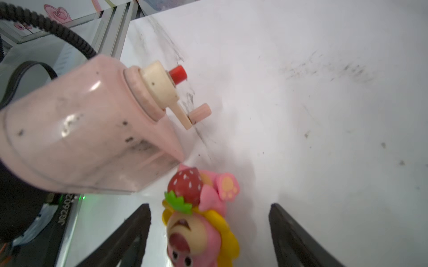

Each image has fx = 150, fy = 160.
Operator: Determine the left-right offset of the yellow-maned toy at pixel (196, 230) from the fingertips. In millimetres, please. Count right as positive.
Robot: -5
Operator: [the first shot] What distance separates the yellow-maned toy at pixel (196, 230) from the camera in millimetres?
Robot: 81
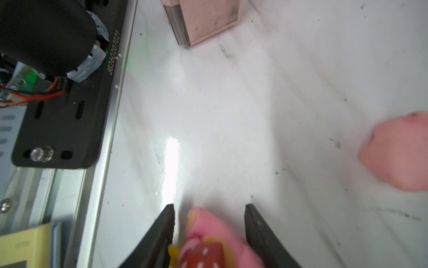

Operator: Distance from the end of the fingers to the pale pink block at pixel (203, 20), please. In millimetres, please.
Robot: 128
